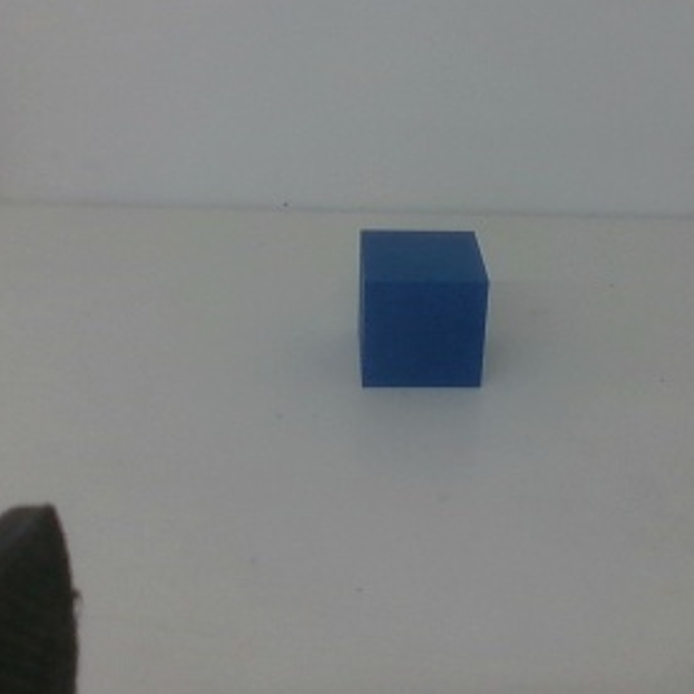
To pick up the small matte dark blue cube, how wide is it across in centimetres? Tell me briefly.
Approximately 5.2 cm.
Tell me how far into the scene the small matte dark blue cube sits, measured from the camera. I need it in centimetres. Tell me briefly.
The small matte dark blue cube sits about 47.4 cm away.
